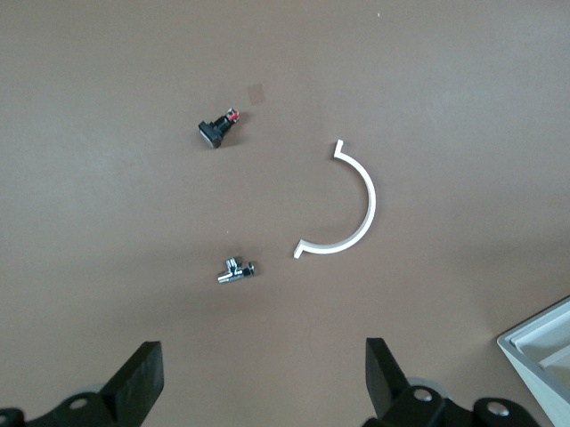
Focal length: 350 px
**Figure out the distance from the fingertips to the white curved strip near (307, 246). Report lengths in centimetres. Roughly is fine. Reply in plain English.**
From the end effector fingertips to the white curved strip near (307, 246) it is 38 centimetres.

